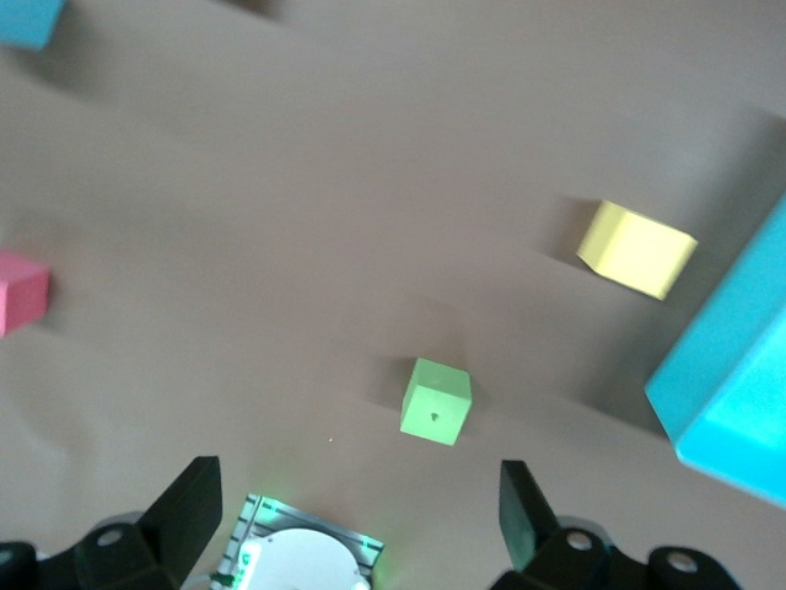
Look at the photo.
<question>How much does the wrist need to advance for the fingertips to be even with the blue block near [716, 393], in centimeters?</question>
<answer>25.5 cm</answer>
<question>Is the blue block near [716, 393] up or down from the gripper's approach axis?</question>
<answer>down</answer>
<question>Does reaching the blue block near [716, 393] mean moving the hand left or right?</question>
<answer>right</answer>
